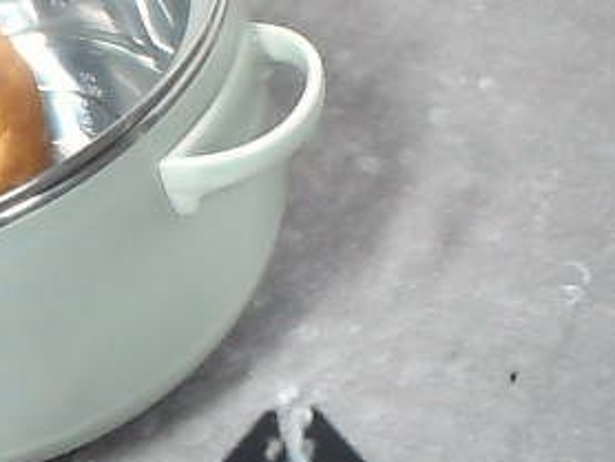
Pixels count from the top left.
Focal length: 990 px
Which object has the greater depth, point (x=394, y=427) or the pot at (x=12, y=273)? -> point (x=394, y=427)
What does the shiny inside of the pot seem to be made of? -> Shiny metal
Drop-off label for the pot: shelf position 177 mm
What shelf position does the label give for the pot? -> The label gives a shelf position of 177 mm.
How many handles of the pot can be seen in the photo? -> One handle of the pot can be seen.
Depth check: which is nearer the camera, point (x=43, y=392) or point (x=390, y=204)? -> point (x=43, y=392)
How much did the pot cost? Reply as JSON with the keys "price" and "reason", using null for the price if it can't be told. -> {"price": null, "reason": "The photo does not show what the pot cost."}
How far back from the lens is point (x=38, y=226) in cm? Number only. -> 28.5
